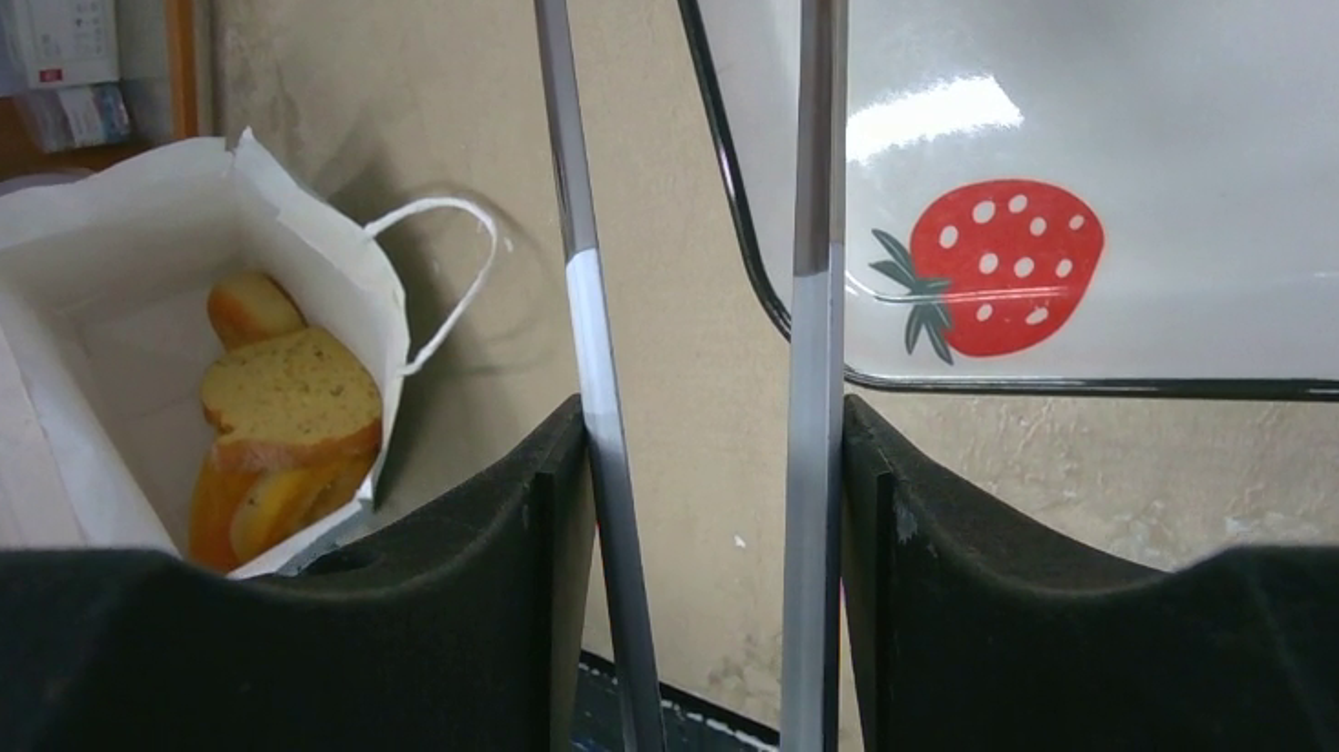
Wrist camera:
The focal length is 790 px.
- Tell me how wide the loaf at (287, 391) is. (Unit: cm) Format: JSON
- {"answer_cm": 7.9}
- What's the camera's distance to the paper bag at (94, 260), in cm? Format: JSON
- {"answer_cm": 39.5}
- how far away is the paper bag at (94, 260) from the loaf at (287, 391)
(Unit: cm) Format: JSON
- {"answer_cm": 11.7}
- How far back from the lens is the loaf at (287, 391), in cm? Format: JSON
- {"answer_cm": 46.3}
